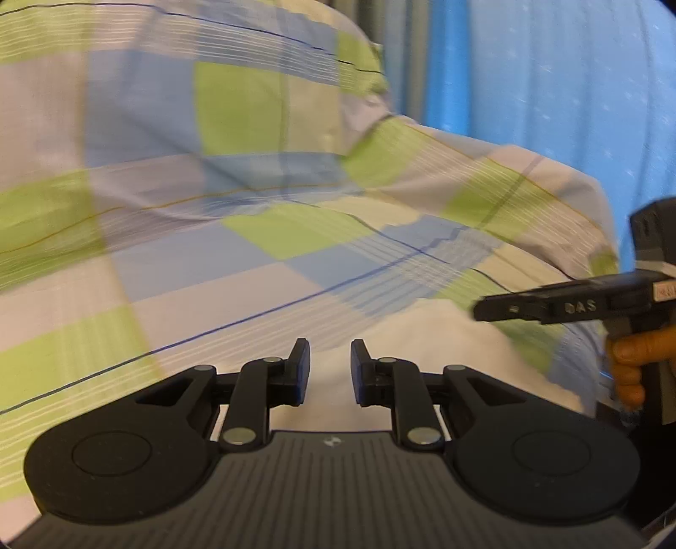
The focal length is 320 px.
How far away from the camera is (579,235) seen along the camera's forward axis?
1.331 feet

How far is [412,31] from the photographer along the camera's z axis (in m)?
0.604

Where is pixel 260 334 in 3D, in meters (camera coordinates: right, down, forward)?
(-0.056, 0.051, 0.238)

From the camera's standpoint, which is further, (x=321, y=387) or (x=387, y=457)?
(x=321, y=387)

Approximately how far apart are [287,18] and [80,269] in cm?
52.2

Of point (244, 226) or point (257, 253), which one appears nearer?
point (257, 253)

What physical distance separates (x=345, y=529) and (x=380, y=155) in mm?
661

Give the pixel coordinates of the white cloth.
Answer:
(444, 338)

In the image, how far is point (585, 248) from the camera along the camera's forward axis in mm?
394

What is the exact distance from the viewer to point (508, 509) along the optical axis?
1.40 inches

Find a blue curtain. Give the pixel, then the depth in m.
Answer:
(549, 85), 0.491 m

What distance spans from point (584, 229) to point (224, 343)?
0.548m

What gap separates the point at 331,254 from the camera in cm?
38.1

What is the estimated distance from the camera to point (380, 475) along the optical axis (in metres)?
0.048

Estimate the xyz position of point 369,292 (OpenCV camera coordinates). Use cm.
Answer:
(3.7, 2.3, 31.5)

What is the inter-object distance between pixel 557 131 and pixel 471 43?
0.295 meters

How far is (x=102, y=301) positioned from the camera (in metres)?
0.238

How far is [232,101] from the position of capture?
406mm

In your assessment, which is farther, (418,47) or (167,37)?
(418,47)
